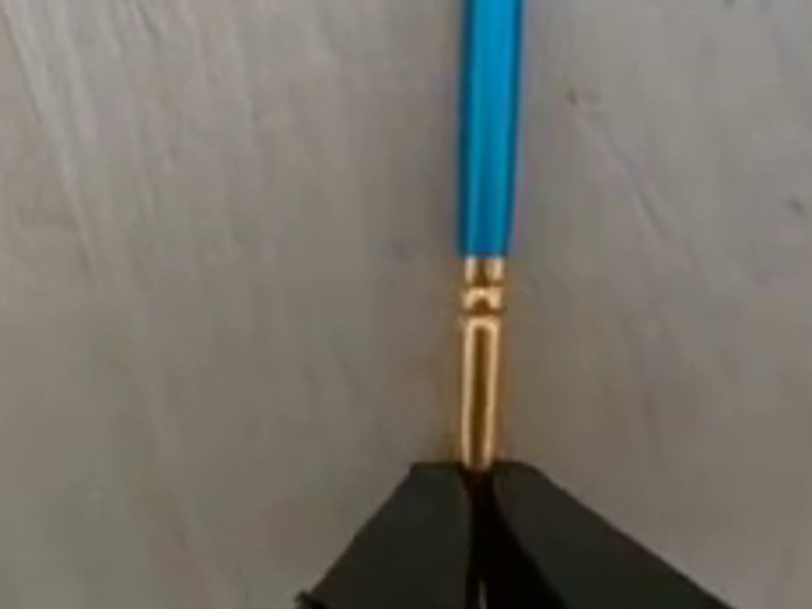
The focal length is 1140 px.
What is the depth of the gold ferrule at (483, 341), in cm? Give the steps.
Real size ≈ 1.9 cm
Opposite edges: (483, 260), (483, 470)
Size in the image = 470 − 260 = 210 px
Depth = focal length × real size ÷ size in the image = 1140 × 1.9 ÷ 210 = 10.3 cm
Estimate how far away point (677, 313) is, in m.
0.098
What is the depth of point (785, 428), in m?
0.100
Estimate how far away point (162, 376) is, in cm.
10.0
